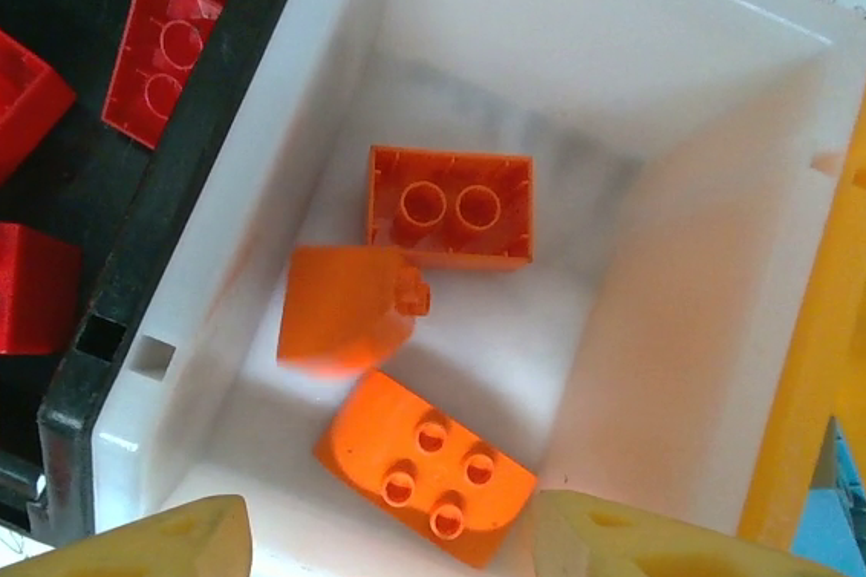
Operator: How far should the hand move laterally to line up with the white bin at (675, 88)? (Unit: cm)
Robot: right 7.8
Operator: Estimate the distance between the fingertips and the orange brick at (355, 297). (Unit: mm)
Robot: 64
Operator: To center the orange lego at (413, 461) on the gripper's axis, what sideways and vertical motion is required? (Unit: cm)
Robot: right 0.7; down 4.1
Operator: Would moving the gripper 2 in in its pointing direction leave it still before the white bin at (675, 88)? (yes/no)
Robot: yes
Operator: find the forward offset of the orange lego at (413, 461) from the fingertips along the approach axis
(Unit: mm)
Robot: 61
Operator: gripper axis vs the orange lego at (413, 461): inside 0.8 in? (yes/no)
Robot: no
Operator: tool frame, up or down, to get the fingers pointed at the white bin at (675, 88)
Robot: up
